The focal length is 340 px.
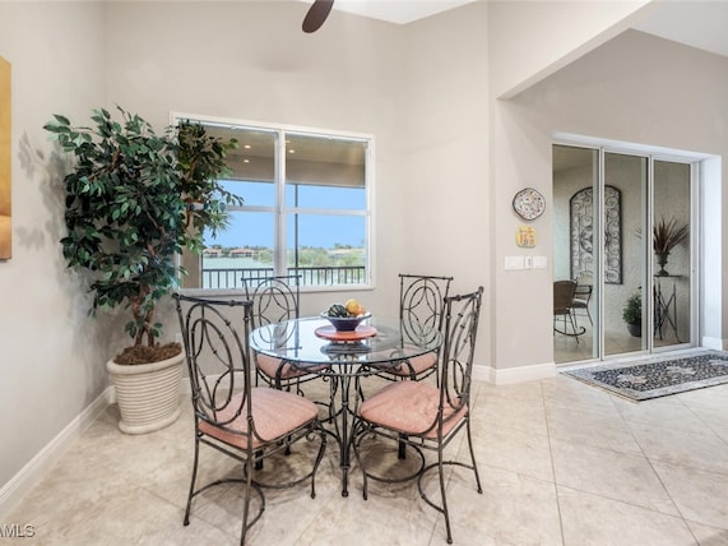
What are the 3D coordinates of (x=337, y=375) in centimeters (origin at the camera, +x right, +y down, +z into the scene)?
(-13, 50, 167)

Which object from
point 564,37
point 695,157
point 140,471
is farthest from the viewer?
point 695,157

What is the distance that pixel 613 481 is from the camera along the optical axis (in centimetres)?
189

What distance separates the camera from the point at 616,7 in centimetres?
210

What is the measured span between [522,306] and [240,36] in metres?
3.65

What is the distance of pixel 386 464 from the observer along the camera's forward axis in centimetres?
201

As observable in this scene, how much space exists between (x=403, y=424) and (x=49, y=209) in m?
2.36

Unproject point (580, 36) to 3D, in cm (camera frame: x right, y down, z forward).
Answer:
(143, -156, 232)

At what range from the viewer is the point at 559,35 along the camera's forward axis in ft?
8.14

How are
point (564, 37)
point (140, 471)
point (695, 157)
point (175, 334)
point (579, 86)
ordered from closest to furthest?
point (140, 471) < point (564, 37) < point (175, 334) < point (579, 86) < point (695, 157)

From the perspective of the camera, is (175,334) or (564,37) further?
(175,334)

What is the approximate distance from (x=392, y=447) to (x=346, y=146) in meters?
2.91

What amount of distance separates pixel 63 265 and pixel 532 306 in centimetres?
378

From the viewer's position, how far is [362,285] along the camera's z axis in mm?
3574

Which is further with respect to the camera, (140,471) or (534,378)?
(534,378)

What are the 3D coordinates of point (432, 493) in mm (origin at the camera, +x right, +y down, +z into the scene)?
(351, 1134, 1780)

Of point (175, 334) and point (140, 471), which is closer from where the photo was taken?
point (140, 471)

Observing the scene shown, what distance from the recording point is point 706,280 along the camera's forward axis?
4453 millimetres

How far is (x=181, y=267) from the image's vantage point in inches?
108

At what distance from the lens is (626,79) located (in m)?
3.77

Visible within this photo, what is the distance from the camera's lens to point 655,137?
156 inches

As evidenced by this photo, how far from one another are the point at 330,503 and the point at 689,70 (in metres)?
5.80

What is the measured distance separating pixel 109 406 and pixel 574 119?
197 inches
